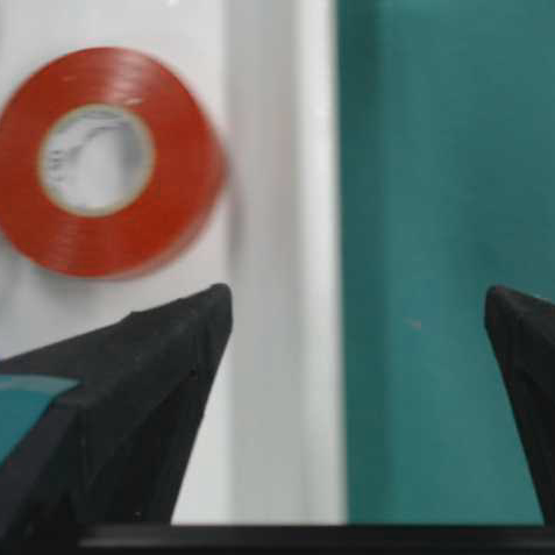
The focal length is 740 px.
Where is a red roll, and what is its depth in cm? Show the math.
Position in the image: (92, 92)
Opposite edges: (10, 239), (189, 93)
Apparent size = sqrt((189 - 10)**2 + (239 - 93)**2) = 231 px
True size ~ 7.2 cm
Distance from the camera = focal length * true size / apparent size = 740 * 7.2 / 231 = 23.1 cm
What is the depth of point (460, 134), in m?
0.243
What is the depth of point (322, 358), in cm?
19.7
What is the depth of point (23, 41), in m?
0.258
